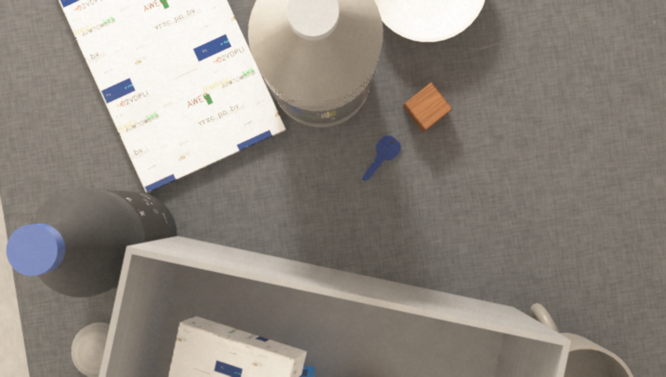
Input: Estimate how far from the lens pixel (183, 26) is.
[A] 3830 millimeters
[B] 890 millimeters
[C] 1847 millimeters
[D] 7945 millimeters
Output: [B]
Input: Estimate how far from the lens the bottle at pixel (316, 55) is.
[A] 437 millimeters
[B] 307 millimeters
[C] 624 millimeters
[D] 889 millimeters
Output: [C]
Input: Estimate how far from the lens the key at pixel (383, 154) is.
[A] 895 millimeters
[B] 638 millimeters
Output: [A]
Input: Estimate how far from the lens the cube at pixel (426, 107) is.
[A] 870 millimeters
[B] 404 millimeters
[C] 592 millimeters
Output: [A]
